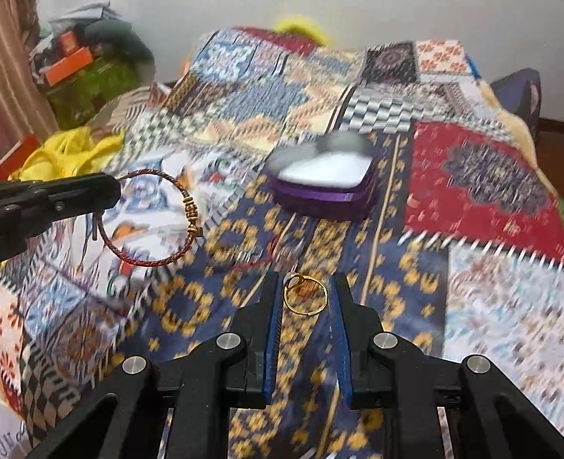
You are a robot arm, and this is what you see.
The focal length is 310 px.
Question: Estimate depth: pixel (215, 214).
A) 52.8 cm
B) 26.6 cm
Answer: B

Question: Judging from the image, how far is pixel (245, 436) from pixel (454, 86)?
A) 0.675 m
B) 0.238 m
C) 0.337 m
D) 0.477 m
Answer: A

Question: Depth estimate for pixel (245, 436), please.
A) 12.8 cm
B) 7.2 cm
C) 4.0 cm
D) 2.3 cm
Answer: A

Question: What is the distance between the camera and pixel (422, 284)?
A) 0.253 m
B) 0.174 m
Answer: B

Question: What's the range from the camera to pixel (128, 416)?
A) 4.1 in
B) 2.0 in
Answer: B

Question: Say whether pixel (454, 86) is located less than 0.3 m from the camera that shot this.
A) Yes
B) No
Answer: B

